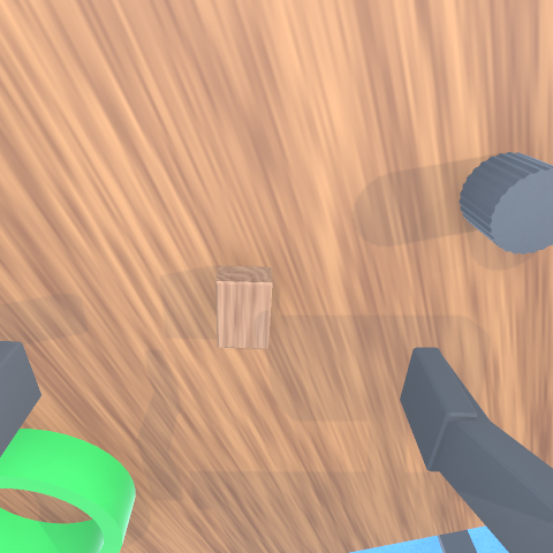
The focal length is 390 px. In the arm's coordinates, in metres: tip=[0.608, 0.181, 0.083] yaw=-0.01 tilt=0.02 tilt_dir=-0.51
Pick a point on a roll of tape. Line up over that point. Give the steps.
Roll of tape: pixel (47, 474)
Going straight down, the gripper lands at: (233, 259)
Error right in the image ~ -0.084 m
Error up in the image ~ -0.099 m
Image right, in the arm's axes = (cos(yaw), sin(yaw)) = (cos(-0.01), sin(-0.01)) = (1.000, -0.010)
Image up, in the arm's axes = (-sin(yaw), cos(yaw)) = (0.010, 1.000)
Move = error right * image right + error up * image up = -0.084 * (1.000, -0.010) + (-0.099) * (0.010, 1.000) = (-0.085, -0.098) m
New position = tip + move = (0.608, 0.181) + (-0.085, -0.098) = (0.523, 0.083) m
Length of the move = sqrt((-0.085)**2 + (-0.098)**2) = 0.130 m
Lined up before moving (within 0.02 m)? 0.130 >= 0.02, so no
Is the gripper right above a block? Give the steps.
Block: pixel (243, 307)
Going straight down, the gripper lands at: (233, 259)
Error right in the image ~ 0.004 m
Error up in the image ~ -0.013 m
Image right, in the arm's axes = (cos(yaw), sin(yaw)) = (cos(-0.01), sin(-0.01)) = (1.000, -0.010)
Image up, in the arm's axes = (-sin(yaw), cos(yaw)) = (0.010, 1.000)
Move = error right * image right + error up * image up = 0.004 * (1.000, -0.010) + (-0.013) * (0.010, 1.000) = (0.004, -0.013) m
New position = tip + move = (0.608, 0.181) + (0.004, -0.013) = (0.612, 0.168) m
Length of the move = sqrt(0.004**2 + (-0.013)**2) = 0.014 m
Lined up (within 0.02 m)? 0.014 < 0.02, so yes
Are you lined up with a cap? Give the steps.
Cap: pixel (521, 202)
Going straight down, the gripper lands at: (233, 259)
Error right in the image ~ 0.086 m
Error up in the image ~ 0.031 m
Image right, in the arm's axes = (cos(yaw), sin(yaw)) = (cos(-0.01), sin(-0.01)) = (1.000, -0.010)
Image up, in the arm's axes = (-sin(yaw), cos(yaw)) = (0.010, 1.000)
Move = error right * image right + error up * image up = 0.086 * (1.000, -0.010) + 0.031 * (0.010, 1.000) = (0.086, 0.030) m
New position = tip + move = (0.608, 0.181) + (0.086, 0.030) = (0.694, 0.211) m
Length of the move = sqrt(0.086**2 + 0.030**2) = 0.091 m
Lined up (within 0.02 m)? 0.091 >= 0.02, so no
